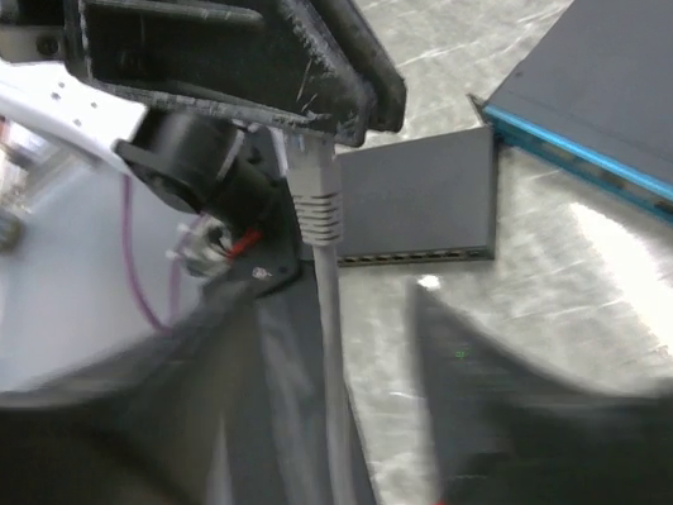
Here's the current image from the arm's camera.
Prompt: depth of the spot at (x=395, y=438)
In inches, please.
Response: About 13.5 in

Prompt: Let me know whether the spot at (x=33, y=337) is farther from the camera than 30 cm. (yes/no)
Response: Yes

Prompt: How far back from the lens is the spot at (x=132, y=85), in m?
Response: About 0.134 m

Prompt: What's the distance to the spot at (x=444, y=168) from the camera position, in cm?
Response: About 37.6 cm

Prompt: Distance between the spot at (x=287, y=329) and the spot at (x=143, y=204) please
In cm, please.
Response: About 30.7 cm

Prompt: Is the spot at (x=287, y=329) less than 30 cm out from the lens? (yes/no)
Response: No

